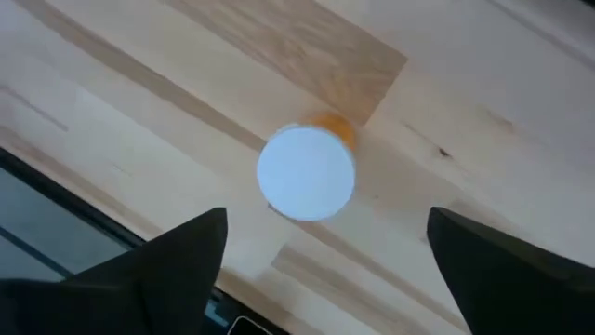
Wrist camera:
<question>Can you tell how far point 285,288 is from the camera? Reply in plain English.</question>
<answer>From the lens, point 285,288 is about 24.6cm away.</answer>
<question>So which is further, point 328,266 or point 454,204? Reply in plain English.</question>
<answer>Between point 328,266 and point 454,204, the greater distance from the camera belongs to point 328,266.</answer>
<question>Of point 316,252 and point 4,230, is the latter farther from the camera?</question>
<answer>Yep</answer>
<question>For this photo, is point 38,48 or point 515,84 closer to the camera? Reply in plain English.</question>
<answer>Of point 38,48 and point 515,84, the shallower in depth is point 515,84.</answer>
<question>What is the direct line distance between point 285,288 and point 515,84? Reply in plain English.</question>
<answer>Point 515,84 lies at a distance from point 285,288 of about 21.0cm.</answer>
